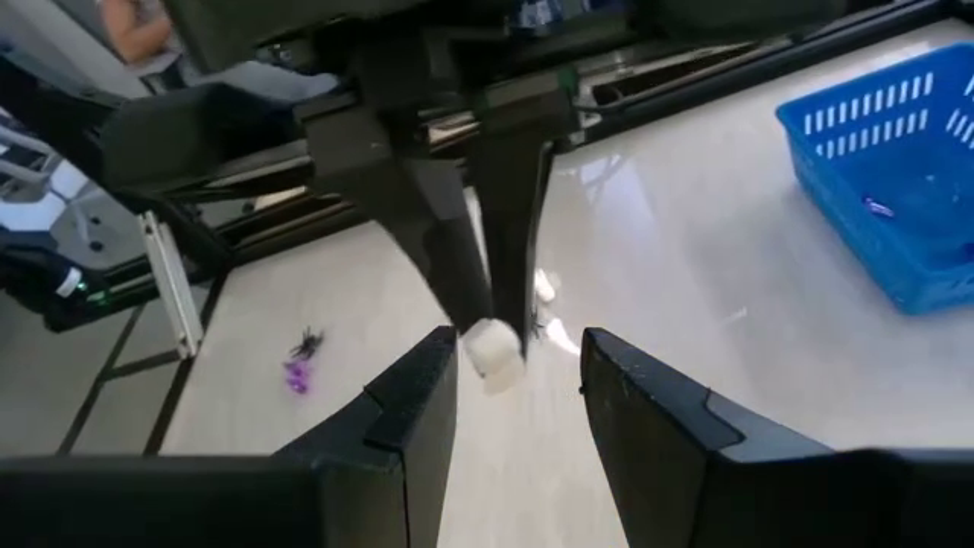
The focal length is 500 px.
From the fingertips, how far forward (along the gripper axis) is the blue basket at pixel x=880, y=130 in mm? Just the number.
243
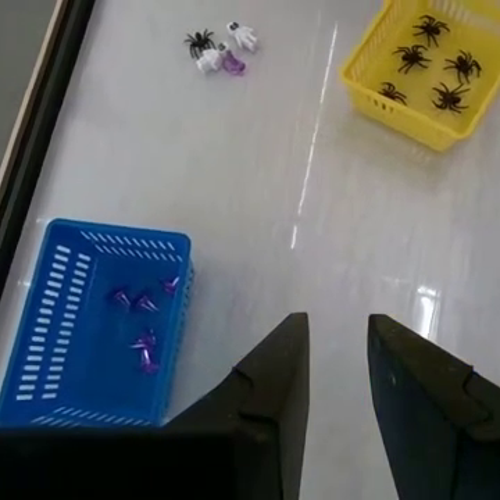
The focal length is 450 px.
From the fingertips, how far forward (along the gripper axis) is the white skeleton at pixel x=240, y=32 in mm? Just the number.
371
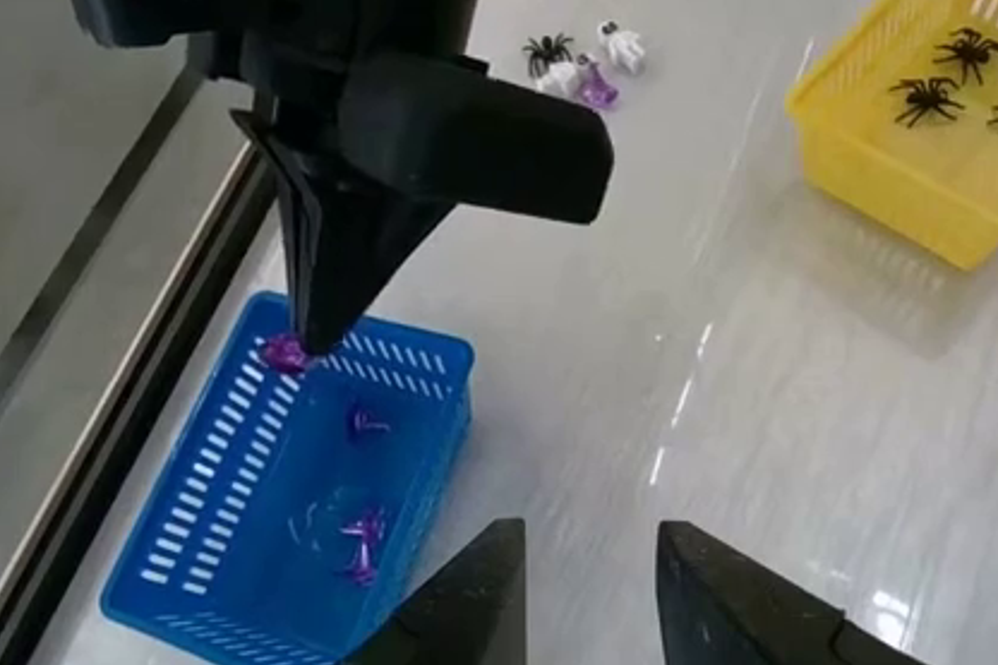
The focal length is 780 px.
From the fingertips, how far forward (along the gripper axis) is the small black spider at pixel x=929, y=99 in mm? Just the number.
314
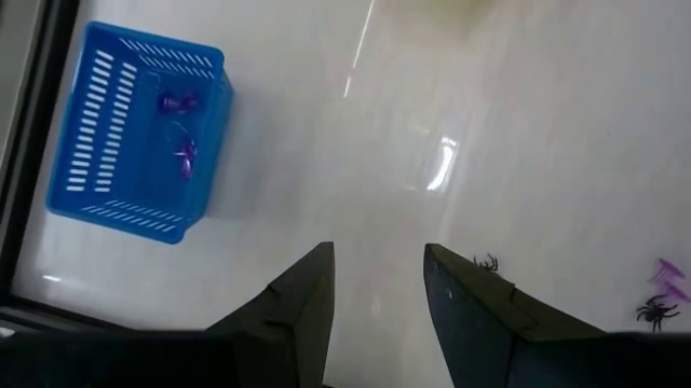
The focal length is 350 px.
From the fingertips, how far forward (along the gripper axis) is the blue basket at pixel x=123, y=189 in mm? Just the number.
204
